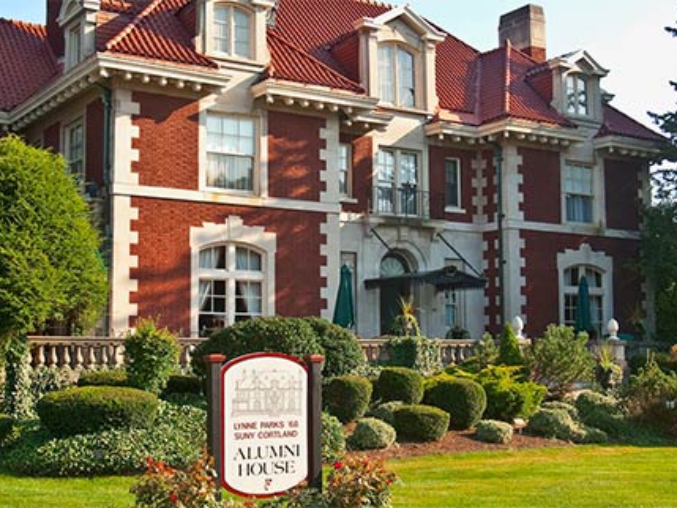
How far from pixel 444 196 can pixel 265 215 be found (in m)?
7.34

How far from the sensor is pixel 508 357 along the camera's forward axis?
22.0 m

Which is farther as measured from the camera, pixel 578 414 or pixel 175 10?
pixel 175 10

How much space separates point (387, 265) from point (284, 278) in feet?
16.9

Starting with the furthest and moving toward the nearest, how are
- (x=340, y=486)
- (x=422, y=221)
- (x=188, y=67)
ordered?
(x=422, y=221), (x=188, y=67), (x=340, y=486)

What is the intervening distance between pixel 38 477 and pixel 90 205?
9.39 m

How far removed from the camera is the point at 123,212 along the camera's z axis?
2169cm

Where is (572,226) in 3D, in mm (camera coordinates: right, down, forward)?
(6704, -795, 30556)

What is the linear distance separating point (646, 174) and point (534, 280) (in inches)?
221

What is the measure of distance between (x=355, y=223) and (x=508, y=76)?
7.51 metres

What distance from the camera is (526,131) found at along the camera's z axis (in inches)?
1144

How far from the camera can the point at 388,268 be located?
28383mm

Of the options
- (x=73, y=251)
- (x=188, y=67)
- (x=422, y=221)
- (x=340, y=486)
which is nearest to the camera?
(x=340, y=486)

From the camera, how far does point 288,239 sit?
78.5ft

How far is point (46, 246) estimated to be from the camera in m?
17.1

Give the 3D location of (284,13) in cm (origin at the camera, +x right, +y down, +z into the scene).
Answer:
(-151, -674, 2932)

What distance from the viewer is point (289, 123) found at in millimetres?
24240

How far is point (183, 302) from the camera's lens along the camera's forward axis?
22.4m

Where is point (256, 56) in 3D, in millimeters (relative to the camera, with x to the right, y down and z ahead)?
(-1872, -4517, 23824)

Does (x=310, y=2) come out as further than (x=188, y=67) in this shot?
Yes

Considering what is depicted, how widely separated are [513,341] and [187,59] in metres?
9.18

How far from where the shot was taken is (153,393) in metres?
16.5
